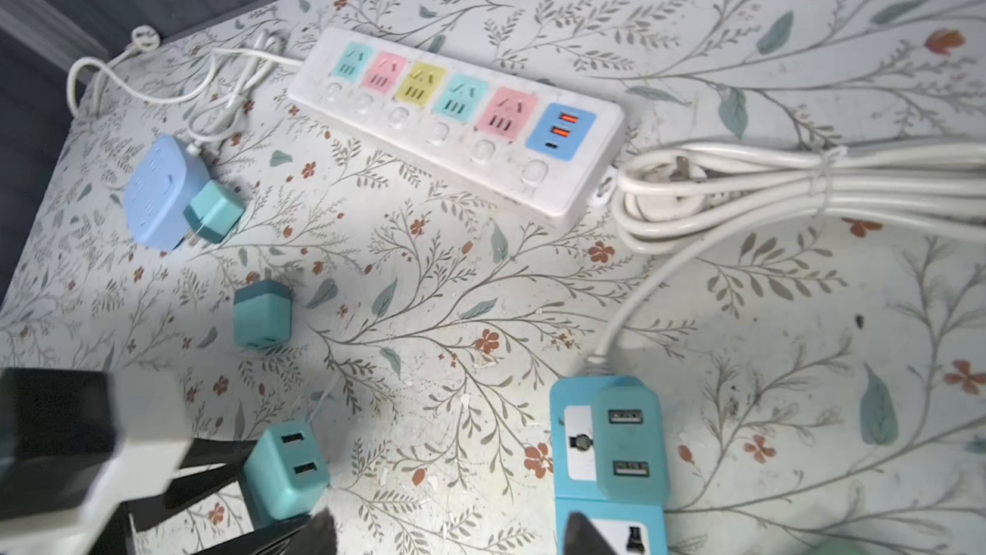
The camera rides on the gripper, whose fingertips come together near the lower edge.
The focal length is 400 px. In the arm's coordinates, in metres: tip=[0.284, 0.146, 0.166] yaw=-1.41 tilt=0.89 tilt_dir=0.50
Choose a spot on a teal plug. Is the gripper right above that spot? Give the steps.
Teal plug: pixel (214, 211)
Spot straight below the gripper: (549, 491)
Offset right in the image ≈ -0.288 m
Offset up in the image ≈ 0.228 m
Image right, in the arm's axes = (cos(yaw), sin(yaw)) = (cos(-1.41), sin(-1.41)) = (0.160, -0.987)
Image up, in the arm's axes = (-sin(yaw), cos(yaw)) = (0.987, 0.160)
Move = offset right × image right + offset up × image up = -0.288 × (0.160, -0.987) + 0.228 × (0.987, 0.160) = (0.179, 0.321) m
Target = tip + move = (0.284, 0.146) + (0.179, 0.321) = (0.463, 0.467) m
Distance to move = √(0.179² + 0.321²) = 0.368 m
Lined up (within 0.02 m)? 0.368 ≥ 0.02, so no
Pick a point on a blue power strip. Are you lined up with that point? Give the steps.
Blue power strip: pixel (627, 521)
Spot straight below the gripper: (549, 491)
Offset right in the image ≈ 0.040 m
Offset up in the image ≈ -0.010 m
Image right, in the arm's axes = (cos(yaw), sin(yaw)) = (cos(-1.41), sin(-1.41)) = (0.160, -0.987)
Image up, in the arm's axes = (-sin(yaw), cos(yaw)) = (0.987, 0.160)
Move = offset right × image right + offset up × image up = 0.040 × (0.160, -0.987) + (-0.010) × (0.987, 0.160) = (-0.003, -0.041) m
Target = tip + move = (0.284, 0.146) + (-0.003, -0.041) = (0.281, 0.105) m
Distance to move = √((-0.003)² + (-0.041)²) = 0.041 m
Lined up (within 0.02 m)? 0.041 ≥ 0.02, so no
